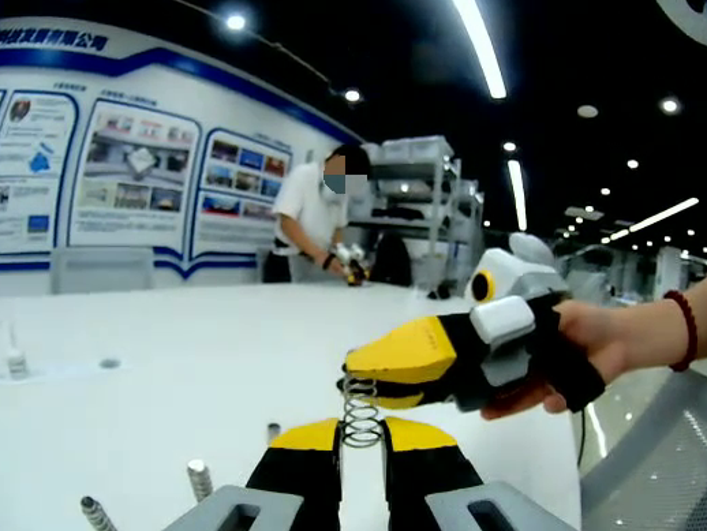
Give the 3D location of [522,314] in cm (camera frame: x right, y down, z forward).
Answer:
(8.6, 2.4, 12.8)

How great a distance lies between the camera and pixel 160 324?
21.27 inches

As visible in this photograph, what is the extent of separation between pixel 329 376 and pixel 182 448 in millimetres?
268

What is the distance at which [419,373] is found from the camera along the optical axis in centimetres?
12.1

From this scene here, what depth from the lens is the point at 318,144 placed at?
3054 millimetres

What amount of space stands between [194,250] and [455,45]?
2851 millimetres

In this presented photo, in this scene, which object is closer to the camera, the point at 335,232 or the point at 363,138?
the point at 335,232

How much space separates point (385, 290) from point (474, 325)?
1510 mm

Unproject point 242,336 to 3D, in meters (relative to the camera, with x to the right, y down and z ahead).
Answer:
(-0.235, 0.147, 0.567)

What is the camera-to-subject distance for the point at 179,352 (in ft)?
1.392

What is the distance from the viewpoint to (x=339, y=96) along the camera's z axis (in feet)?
10.087

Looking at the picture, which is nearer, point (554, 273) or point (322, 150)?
point (554, 273)

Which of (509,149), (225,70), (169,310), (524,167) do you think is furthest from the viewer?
(524,167)

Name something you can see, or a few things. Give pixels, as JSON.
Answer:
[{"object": "small metal spring", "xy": [361, 412]}]

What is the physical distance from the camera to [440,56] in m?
2.156

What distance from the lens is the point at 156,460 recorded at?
0.174 meters

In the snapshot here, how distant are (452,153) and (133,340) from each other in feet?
9.462

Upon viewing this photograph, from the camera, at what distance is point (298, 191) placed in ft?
4.875
